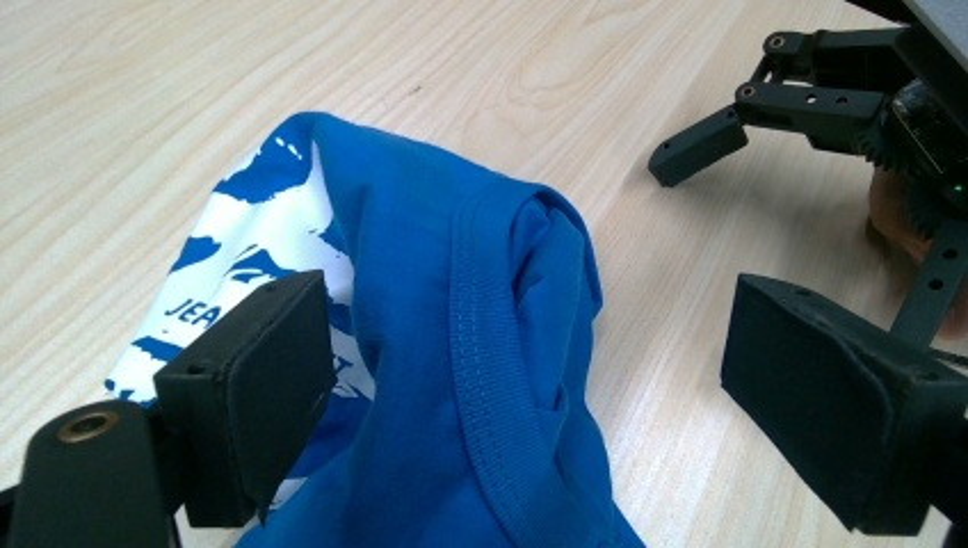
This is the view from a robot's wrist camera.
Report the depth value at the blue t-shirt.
112 mm from the camera.
